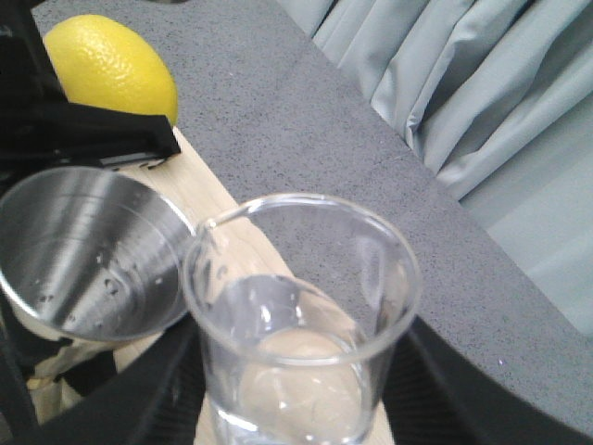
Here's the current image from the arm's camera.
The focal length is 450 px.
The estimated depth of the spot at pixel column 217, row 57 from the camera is 463 millimetres.
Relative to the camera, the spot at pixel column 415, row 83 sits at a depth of 539 millimetres.
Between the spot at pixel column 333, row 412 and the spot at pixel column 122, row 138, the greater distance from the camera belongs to the spot at pixel column 122, row 138.
